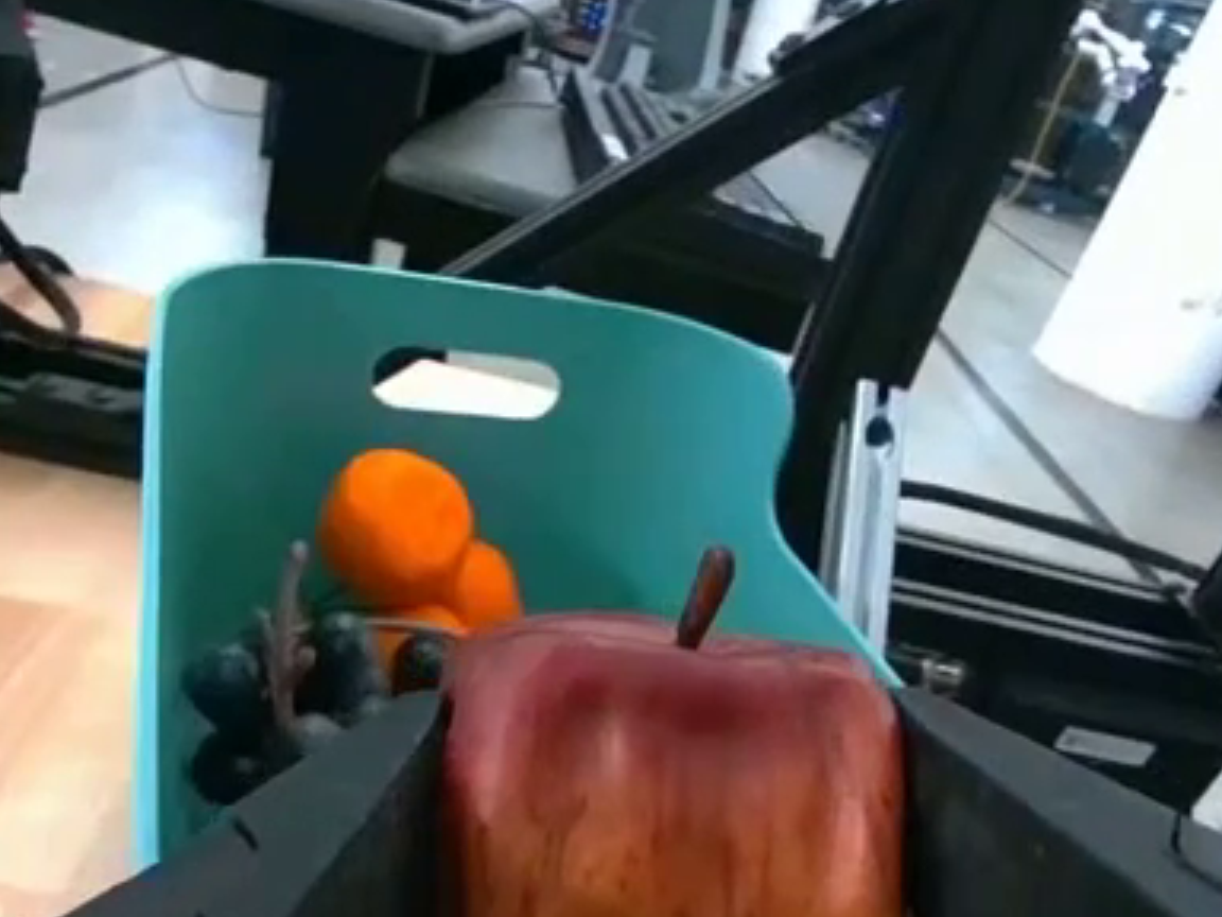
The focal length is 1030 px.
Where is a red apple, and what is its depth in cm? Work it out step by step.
Position in the image: (663, 842)
Endpoints: (443, 829), (902, 829)
Span in pixels = 902 − 443 = 459 px
Physical span ≈ 4.1 cm
Distance = focal length × physical span ÷ span in pixels = 1030 × 4.1 ÷ 459 = 9.2 cm
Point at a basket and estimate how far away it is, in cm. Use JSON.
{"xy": [268, 412], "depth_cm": 29.9}
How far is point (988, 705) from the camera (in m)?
0.432
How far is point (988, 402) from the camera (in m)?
3.593
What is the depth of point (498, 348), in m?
0.331
